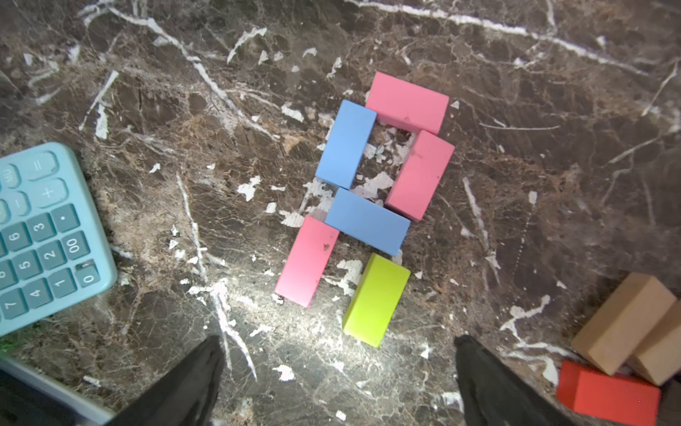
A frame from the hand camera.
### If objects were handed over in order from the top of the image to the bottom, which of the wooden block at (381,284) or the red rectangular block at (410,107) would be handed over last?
the wooden block

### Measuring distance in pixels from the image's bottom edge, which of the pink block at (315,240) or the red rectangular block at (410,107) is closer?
the pink block

